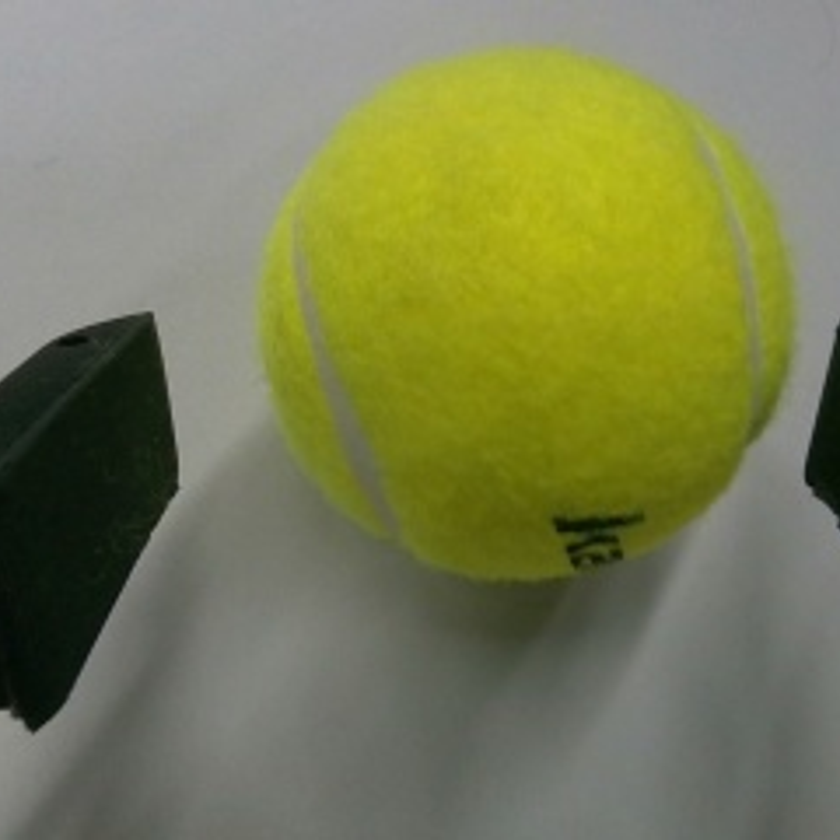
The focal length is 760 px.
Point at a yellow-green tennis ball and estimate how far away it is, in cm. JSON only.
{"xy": [530, 302], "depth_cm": 7.1}
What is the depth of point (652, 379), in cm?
7.4
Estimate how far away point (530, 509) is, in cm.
7.9
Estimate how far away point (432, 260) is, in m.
0.072
